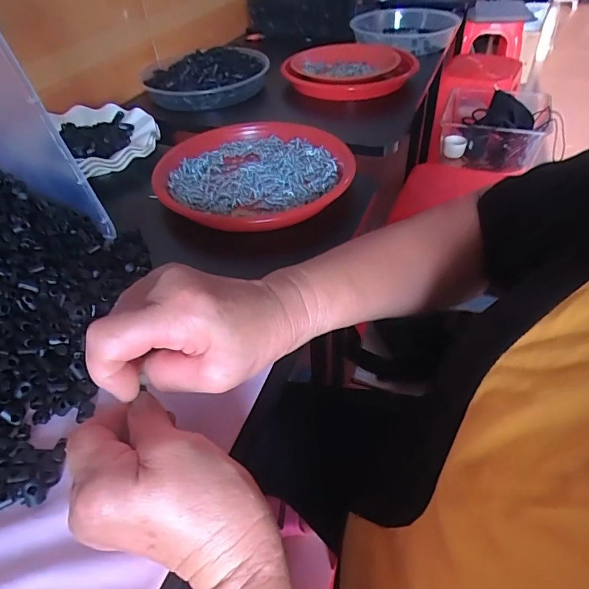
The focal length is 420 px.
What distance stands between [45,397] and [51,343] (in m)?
0.05

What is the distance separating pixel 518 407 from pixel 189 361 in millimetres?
166

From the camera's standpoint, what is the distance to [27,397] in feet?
1.03

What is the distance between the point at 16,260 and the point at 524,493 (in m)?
0.41

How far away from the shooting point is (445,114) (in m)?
1.32

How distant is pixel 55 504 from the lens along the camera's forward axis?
26.3 centimetres

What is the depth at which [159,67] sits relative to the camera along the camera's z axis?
80.4cm

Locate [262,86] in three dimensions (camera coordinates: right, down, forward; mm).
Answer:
(-55, -361, 732)

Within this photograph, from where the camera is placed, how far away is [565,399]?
0.18 meters

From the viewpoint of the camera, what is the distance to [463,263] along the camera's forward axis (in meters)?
0.33

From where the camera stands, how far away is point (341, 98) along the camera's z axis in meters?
0.71

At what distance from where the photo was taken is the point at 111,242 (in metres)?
0.45

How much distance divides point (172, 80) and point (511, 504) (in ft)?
2.55

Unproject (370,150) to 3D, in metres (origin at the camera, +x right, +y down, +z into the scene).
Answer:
(0.106, -0.202, 0.595)

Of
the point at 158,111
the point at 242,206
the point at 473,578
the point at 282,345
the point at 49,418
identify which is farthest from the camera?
the point at 158,111

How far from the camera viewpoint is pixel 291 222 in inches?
17.91

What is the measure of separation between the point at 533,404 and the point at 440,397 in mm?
381

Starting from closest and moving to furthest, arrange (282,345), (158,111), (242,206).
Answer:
(282,345) → (242,206) → (158,111)

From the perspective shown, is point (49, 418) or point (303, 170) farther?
point (303, 170)

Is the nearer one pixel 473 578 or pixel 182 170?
pixel 473 578

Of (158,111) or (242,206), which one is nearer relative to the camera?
(242,206)

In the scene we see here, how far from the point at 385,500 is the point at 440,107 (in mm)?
1183

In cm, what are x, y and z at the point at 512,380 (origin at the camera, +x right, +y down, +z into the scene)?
(10.4, 4.1, 20.1)
